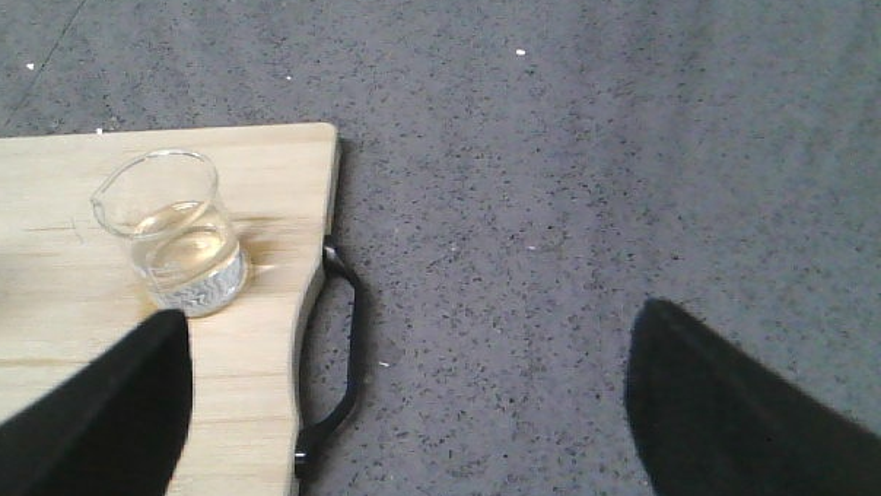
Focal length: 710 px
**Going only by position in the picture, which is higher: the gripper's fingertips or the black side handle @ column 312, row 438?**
The gripper's fingertips are higher in the picture.

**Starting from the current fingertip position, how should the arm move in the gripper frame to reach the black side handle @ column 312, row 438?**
Move 4.0cm to the left, 12.7cm down and 12.5cm forward.

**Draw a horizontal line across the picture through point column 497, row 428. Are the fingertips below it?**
No.

